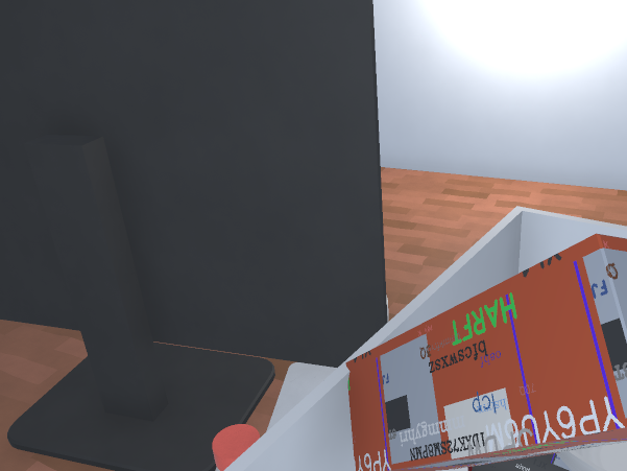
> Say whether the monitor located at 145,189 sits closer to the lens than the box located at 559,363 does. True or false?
false
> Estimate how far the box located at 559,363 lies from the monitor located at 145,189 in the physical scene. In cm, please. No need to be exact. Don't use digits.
thirty-seven centimetres
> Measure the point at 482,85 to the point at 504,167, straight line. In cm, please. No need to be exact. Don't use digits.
sixteen centimetres
